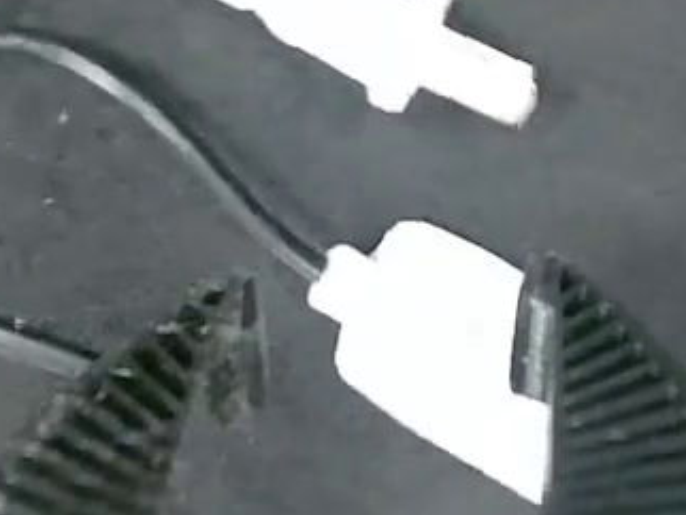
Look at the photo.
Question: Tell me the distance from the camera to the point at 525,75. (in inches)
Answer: 5.8 in

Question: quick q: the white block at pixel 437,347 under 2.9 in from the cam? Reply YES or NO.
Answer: NO

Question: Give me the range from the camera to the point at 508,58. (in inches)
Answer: 5.8 in

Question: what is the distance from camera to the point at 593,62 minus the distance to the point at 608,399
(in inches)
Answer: 1.8 in

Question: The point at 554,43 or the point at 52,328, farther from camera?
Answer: the point at 52,328

